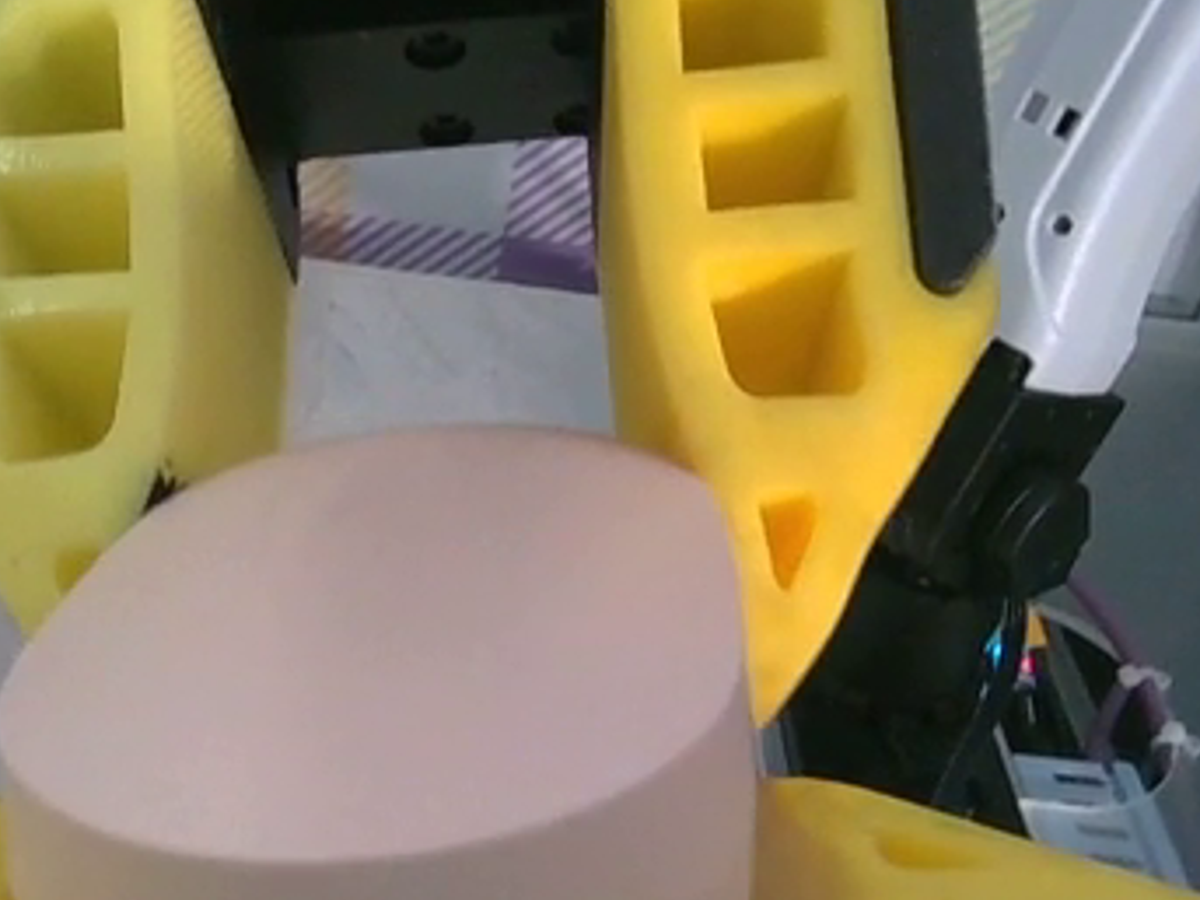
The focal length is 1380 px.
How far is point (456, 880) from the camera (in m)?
0.060
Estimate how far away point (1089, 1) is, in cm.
36.1
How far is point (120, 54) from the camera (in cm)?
10.7
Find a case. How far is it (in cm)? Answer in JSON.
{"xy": [390, 793], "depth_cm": 6.3}
